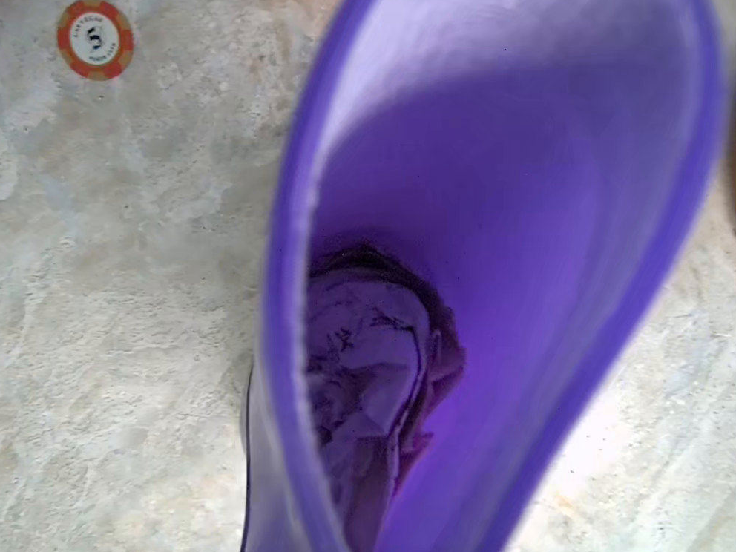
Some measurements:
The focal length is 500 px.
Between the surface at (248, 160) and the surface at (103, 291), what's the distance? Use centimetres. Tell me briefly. Straight line: 11 centimeters.
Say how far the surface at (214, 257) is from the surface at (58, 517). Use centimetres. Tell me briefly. They're about 18 centimeters apart.
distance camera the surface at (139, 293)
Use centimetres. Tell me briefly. Around 30 centimeters.
